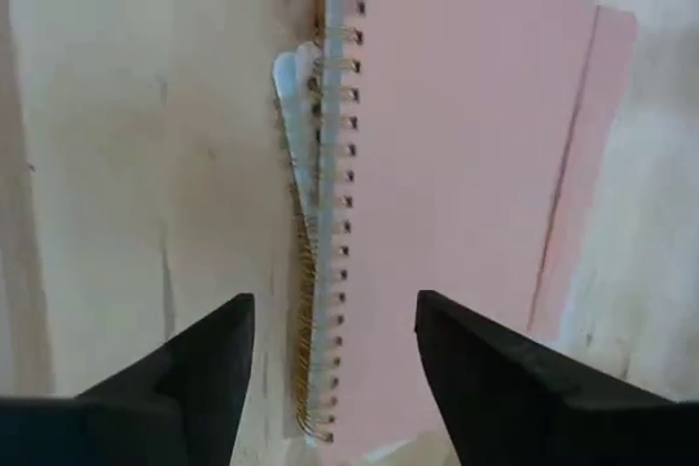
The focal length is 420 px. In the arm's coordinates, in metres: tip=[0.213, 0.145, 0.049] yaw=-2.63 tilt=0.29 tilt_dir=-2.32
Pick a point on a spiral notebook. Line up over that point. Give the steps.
Spiral notebook: pixel (471, 84)
Where the gripper would land: (280, 244)
Error right in the picture ≈ 0.075 m
Error up in the picture ≈ 0.061 m
Picture right, in the arm's axes = (cos(yaw), sin(yaw)) = (cos(-2.63), sin(-2.63)) = (-0.872, -0.490)
Picture up, in the arm's axes = (-sin(yaw), cos(yaw)) = (0.490, -0.872)
Move = error right × picture right + error up × picture up = 0.075 × (-0.872, -0.490) + 0.061 × (0.490, -0.872) = (-0.036, -0.090) m
Goal = tip + move = (0.213, 0.145) + (-0.036, -0.090) = (0.177, 0.055) m
Length of the move = √((-0.036)² + (-0.090)²) = 0.097 m
Lined up before moving (within 0.02 m)? 0.097 ≥ 0.02, so no
